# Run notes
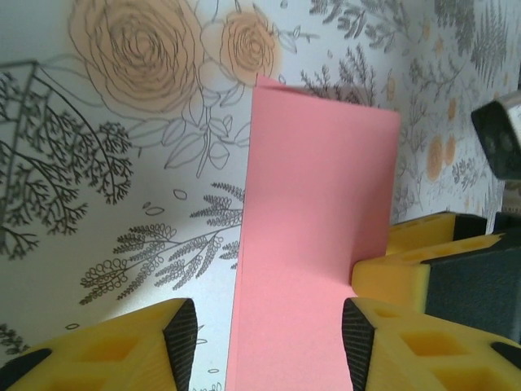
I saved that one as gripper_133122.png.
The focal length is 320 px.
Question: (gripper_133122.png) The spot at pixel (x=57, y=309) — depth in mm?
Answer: 86

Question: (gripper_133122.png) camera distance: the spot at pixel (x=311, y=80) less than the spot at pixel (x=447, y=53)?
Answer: yes

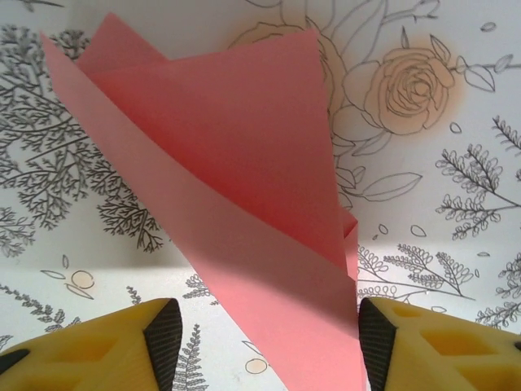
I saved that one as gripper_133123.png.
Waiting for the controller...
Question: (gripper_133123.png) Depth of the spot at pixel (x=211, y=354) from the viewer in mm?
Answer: 123

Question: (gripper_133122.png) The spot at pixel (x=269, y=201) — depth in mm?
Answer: 134

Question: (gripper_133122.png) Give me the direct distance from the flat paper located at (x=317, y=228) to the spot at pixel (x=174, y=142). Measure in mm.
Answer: 80

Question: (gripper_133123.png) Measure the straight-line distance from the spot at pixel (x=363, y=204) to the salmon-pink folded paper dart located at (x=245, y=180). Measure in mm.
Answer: 42

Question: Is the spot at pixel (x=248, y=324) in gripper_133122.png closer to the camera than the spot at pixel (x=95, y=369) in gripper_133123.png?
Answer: no

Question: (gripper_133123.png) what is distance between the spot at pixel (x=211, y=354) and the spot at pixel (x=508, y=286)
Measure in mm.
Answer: 120

